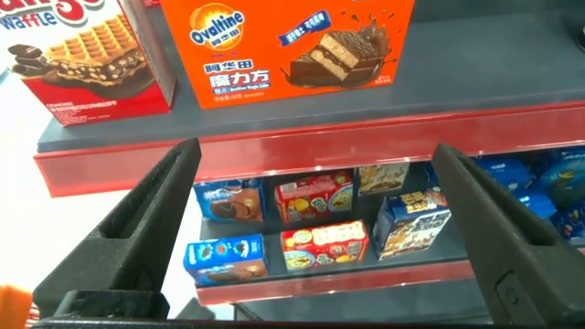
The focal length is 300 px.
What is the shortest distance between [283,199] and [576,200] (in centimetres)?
59.9

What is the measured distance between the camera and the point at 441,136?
0.841ft

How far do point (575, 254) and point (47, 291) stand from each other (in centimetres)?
12.6

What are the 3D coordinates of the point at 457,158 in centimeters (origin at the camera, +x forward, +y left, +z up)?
(11.3, -6.3, 0.4)

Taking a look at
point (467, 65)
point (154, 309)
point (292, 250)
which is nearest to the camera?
point (154, 309)

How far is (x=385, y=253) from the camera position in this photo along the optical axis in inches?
21.86

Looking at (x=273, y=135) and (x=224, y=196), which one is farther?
(x=224, y=196)

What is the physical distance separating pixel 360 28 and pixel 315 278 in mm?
466

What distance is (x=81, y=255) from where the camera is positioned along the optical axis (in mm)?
73

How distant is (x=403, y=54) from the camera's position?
30.2 cm

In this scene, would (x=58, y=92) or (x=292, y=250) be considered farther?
(x=292, y=250)

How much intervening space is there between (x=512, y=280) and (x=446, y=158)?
0.050 m

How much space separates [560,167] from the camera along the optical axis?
0.579m

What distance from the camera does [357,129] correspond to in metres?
0.248

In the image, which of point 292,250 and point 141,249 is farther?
point 292,250

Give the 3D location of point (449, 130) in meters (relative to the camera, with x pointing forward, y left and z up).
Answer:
(0.254, -0.135, 0.033)

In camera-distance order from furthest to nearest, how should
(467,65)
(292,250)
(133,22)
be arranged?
(292,250) > (467,65) > (133,22)

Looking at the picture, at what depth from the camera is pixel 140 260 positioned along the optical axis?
0.078 m

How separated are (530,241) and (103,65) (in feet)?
0.894

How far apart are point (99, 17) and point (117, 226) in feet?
0.612

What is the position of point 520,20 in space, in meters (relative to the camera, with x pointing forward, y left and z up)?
(0.337, -0.261, 0.169)

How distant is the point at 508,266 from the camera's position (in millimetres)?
81

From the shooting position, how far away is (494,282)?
87 millimetres
